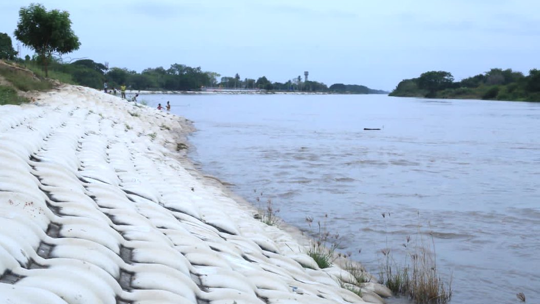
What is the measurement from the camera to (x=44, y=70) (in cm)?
2668

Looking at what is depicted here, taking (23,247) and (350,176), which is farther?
(350,176)

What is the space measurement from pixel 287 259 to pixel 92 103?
52.9 ft

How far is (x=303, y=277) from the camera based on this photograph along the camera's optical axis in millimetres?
5172

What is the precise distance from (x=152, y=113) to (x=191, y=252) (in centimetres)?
2311

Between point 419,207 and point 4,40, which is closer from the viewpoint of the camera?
point 419,207

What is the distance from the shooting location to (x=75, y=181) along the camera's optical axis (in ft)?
16.7

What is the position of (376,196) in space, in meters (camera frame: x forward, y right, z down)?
(10.66, 1.95, 0.82)

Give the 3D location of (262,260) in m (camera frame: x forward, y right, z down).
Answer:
(5.12, -0.07, 0.96)

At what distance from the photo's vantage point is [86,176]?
584 centimetres

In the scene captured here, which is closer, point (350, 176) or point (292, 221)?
point (292, 221)

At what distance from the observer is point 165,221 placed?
5006mm

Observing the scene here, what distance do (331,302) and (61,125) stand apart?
283 inches

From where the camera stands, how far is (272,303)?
13.0ft

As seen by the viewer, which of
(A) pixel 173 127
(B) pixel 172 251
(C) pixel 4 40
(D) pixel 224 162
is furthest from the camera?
(C) pixel 4 40

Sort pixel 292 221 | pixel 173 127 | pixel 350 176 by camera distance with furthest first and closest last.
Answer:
pixel 173 127 > pixel 350 176 > pixel 292 221

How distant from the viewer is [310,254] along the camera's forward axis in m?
6.09

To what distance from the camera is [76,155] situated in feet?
24.2

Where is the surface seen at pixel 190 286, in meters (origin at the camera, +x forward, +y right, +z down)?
(3.61, -0.50, 0.84)

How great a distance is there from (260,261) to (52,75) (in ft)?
79.9

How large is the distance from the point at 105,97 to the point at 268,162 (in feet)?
37.3

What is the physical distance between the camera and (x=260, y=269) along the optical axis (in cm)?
460

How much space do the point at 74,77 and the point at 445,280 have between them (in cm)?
4197
